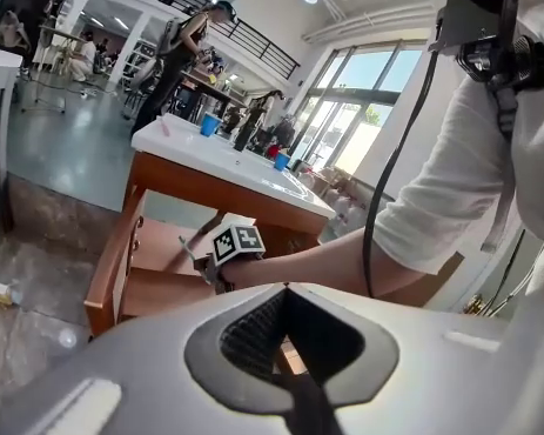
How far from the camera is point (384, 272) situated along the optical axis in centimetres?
22.4

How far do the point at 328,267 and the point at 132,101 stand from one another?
11.333 ft

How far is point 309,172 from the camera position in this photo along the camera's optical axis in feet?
7.885

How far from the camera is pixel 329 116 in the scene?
378.9 centimetres

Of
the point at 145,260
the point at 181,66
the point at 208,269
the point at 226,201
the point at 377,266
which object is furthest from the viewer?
the point at 181,66

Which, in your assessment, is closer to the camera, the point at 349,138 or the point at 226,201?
the point at 226,201

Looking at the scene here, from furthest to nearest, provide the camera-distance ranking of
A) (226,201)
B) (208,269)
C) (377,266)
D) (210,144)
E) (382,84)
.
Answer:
(382,84)
(210,144)
(226,201)
(208,269)
(377,266)

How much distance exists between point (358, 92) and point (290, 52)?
336.9 centimetres

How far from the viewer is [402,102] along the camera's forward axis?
2115 millimetres

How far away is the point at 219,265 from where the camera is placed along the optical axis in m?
0.337

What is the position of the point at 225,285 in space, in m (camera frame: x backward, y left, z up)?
(-0.345, 0.094, -0.136)

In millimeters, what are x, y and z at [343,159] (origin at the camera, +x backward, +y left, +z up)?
(-3300, -1450, 1172)

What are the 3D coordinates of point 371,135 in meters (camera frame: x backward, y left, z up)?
(-2.849, -1.889, 1.534)

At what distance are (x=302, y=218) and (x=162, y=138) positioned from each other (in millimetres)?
420

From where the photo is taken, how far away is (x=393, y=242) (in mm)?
217

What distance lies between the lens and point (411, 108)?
1.982 m

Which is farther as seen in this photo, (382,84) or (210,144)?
(382,84)

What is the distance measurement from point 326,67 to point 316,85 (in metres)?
0.714

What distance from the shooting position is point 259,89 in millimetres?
5246

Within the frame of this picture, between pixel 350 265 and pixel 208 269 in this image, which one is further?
pixel 208 269

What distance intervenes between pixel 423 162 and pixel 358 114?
195.5 centimetres

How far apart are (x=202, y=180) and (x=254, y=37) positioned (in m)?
6.515

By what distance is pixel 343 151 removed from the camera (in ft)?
10.983
